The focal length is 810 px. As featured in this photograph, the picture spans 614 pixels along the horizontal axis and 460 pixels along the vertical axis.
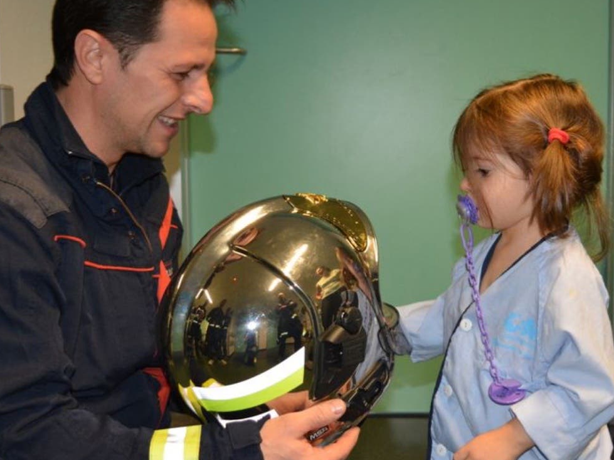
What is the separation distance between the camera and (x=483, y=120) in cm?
118

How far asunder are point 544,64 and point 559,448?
5.23 ft

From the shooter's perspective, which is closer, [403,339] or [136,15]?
[136,15]

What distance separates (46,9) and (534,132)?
1.00 m

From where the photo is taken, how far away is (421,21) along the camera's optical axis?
95.7 inches

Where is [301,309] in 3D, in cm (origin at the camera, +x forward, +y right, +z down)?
(82, -1, 8)

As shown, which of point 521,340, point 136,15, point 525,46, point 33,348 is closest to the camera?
point 33,348

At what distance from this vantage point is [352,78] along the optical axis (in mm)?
2476

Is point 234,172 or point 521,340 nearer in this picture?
point 521,340

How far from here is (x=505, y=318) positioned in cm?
115

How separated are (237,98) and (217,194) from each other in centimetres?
30

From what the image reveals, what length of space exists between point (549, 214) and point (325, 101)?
1421 mm

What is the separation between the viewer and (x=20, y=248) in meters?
0.79

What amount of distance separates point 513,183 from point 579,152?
0.32 feet

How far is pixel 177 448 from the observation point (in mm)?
796

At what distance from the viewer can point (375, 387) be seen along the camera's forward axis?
918mm

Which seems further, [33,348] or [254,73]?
[254,73]

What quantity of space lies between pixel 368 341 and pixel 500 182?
40 centimetres

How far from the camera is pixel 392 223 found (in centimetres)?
253

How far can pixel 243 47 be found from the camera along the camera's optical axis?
8.14 feet

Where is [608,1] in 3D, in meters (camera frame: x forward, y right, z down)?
(2.37, 0.87, -0.66)

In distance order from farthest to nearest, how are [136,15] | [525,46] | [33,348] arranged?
[525,46], [136,15], [33,348]

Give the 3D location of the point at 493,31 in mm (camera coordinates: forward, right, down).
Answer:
(2418, 550, -586)
